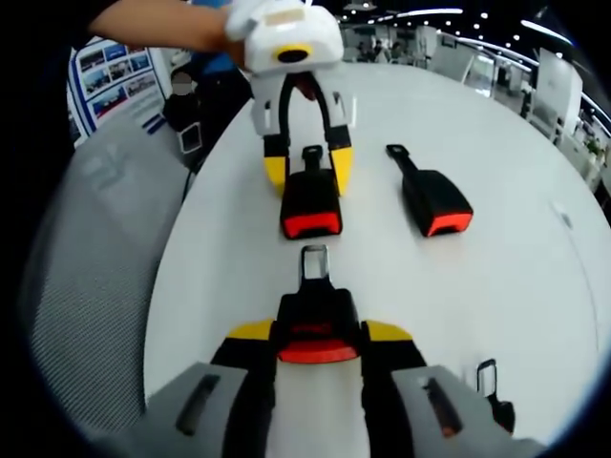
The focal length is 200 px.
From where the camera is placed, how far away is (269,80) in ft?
0.472

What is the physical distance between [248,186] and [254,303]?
150 millimetres

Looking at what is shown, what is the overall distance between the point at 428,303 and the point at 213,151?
409 mm

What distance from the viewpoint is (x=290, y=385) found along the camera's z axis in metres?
0.105

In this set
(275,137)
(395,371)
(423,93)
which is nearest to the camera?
(395,371)

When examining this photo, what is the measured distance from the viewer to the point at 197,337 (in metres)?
0.130

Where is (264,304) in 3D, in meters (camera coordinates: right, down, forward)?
(-0.036, 0.055, 0.144)

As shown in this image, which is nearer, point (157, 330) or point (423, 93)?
point (157, 330)

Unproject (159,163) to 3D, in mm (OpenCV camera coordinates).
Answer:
(-234, -107, 229)

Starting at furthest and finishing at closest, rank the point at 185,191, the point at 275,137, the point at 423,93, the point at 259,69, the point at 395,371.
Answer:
the point at 423,93 → the point at 185,191 → the point at 275,137 → the point at 259,69 → the point at 395,371

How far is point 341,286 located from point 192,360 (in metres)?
0.138

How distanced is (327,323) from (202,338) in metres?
0.107

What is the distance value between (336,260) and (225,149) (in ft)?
1.001

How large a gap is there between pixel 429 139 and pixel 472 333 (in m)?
0.283

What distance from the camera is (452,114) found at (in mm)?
337

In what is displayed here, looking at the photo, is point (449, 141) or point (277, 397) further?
point (449, 141)

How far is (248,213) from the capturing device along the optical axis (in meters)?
0.208

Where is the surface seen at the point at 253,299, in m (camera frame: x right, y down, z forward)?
(-0.047, 0.052, 0.148)

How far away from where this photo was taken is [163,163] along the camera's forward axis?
237 mm

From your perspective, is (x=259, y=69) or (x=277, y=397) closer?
(x=277, y=397)

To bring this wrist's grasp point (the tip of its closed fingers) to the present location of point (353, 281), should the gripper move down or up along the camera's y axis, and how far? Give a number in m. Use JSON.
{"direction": "up", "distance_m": 0.025}

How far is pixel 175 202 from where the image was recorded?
0.825ft

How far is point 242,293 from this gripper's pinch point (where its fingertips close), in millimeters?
67

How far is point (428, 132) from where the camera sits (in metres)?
0.275

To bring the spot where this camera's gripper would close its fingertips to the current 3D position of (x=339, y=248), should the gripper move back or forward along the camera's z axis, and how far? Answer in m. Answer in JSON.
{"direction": "forward", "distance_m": 0.039}

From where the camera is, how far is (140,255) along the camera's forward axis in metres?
0.178

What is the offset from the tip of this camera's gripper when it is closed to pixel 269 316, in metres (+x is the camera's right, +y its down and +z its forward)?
(-0.036, 0.000, 0.012)
